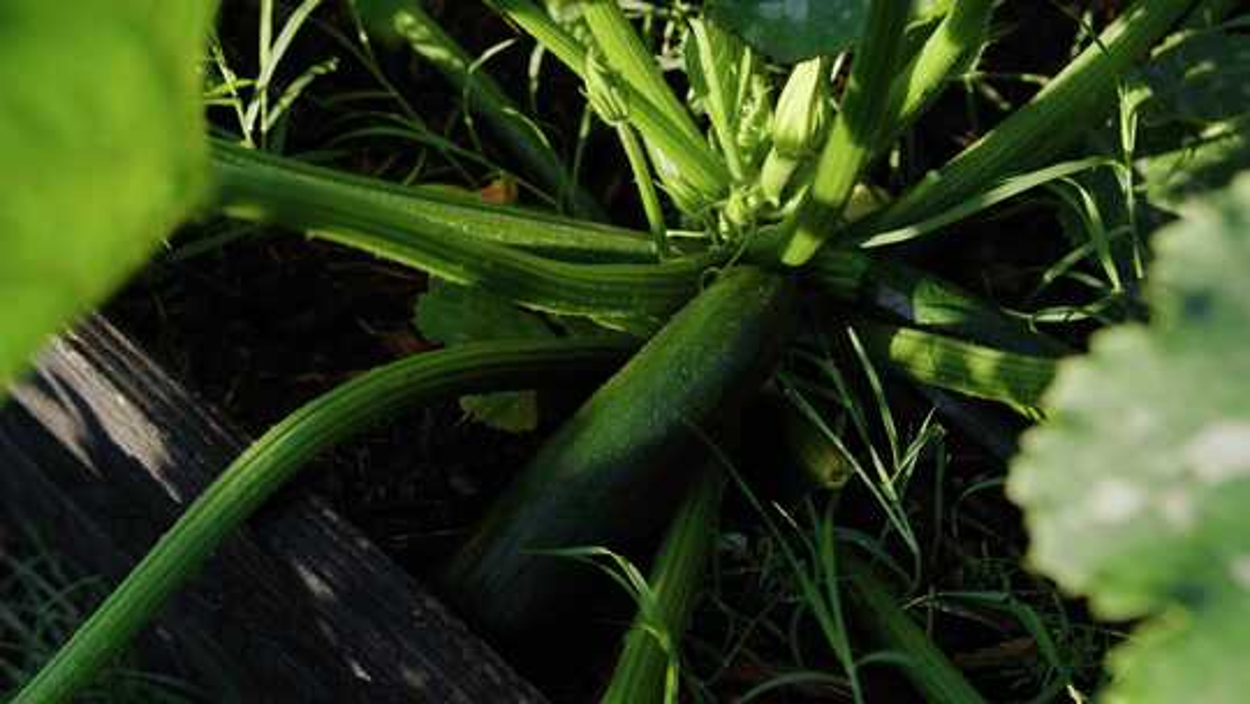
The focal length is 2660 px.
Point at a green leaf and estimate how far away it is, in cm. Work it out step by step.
Pixel: (478, 327)
Edge pixels: (436, 279), (531, 429)
Apparent size = √((531 - 436)² + (429 - 279)²) = 178 px
Real size ≈ 9.9 cm
Distance = focal length × real size / apparent size = 2660 × 9.9 / 178 = 147.9 cm
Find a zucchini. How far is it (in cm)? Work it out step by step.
Pixel: (621, 452)
Edge pixels: (468, 614), (783, 276)
Apparent size = √((783 - 468)² + (614 - 276)²) = 462 px
Real size ≈ 24.1 cm
Distance = focal length × real size / apparent size = 2660 × 24.1 / 462 = 138.8 cm
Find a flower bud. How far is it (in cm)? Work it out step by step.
Pixel: (795, 126)
Edge pixels: (771, 202), (820, 59)
Apparent size = √((820 - 771)² + (202 - 59)²) = 151 px
Real size ≈ 7.9 cm
Distance = focal length × real size / apparent size = 2660 × 7.9 / 151 = 139.2 cm
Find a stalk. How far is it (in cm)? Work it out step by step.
Pixel: (459, 248)
Edge pixels: (218, 188), (681, 304)
Apparent size = √((681 - 218)² + (304 - 188)²) = 477 px
Real size ≈ 23.2 cm
Distance = focal length × real size / apparent size = 2660 × 23.2 / 477 = 129.4 cm
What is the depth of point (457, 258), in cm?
128.6
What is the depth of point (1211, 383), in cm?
92.9
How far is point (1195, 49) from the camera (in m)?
1.501
